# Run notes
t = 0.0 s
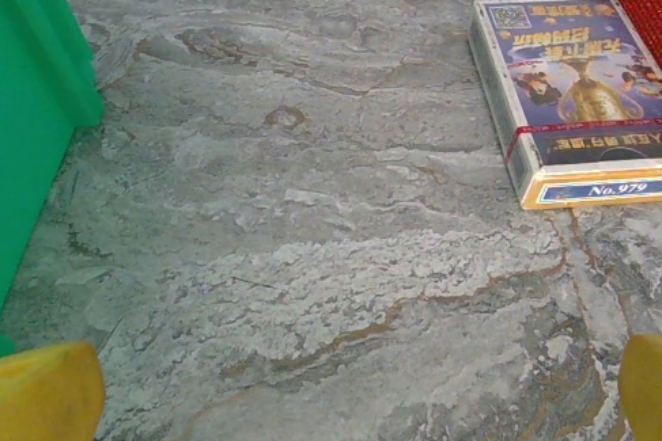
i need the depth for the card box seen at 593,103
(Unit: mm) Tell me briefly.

180mm or so.

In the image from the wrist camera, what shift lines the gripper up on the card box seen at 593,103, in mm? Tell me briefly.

I'd say 80mm right and 14mm up.

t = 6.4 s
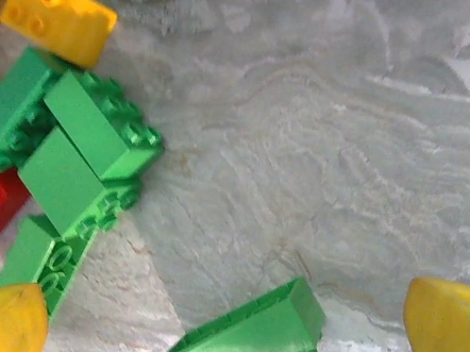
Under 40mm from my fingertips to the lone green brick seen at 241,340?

No.

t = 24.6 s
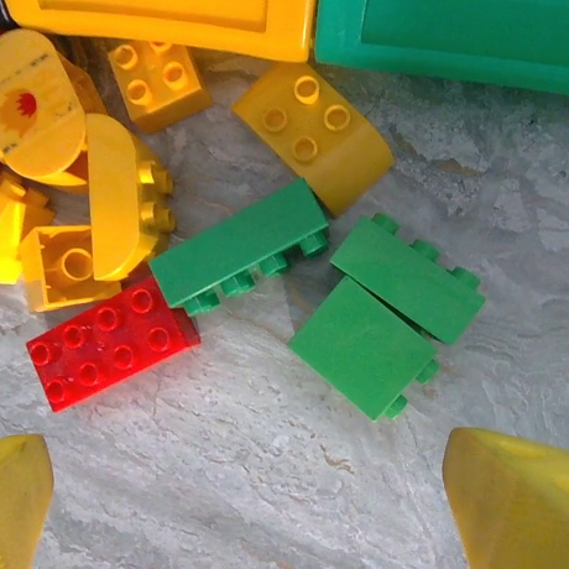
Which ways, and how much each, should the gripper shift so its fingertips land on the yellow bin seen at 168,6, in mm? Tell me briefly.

I'd say 27mm left, 85mm up and 127mm forward.

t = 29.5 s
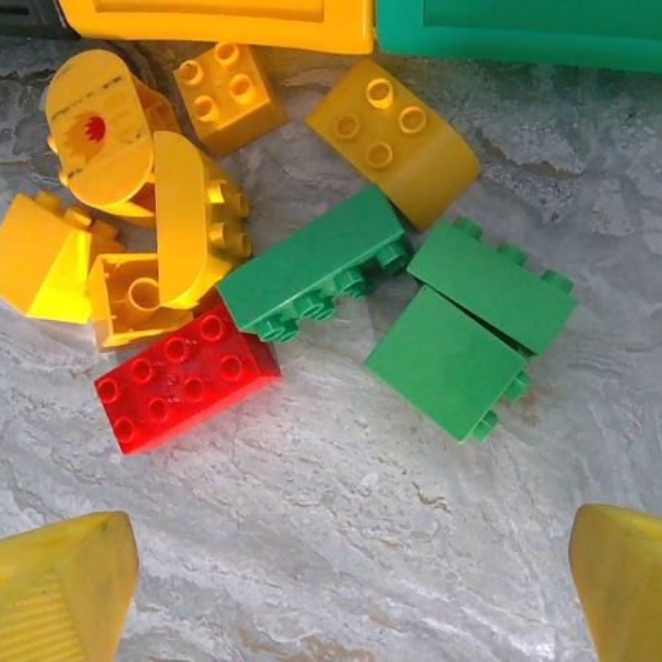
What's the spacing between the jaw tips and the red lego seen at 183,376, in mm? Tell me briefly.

Roughly 123mm.

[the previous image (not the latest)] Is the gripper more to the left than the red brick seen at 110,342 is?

No.

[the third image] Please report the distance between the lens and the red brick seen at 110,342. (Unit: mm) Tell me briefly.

Estimated at 191mm.

